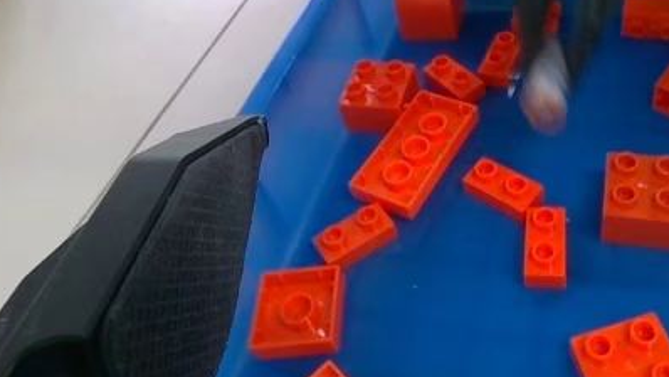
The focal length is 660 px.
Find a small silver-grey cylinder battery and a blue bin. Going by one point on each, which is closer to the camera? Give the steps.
Small silver-grey cylinder battery: pixel (542, 90), depth ≈ 25.3 cm
Blue bin: pixel (315, 29), depth ≈ 28.2 cm
Depths: 25.3 < 28.2
Closer: small silver-grey cylinder battery
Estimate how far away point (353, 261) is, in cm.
25.3
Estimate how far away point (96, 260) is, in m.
0.061
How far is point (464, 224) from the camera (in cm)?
25.9
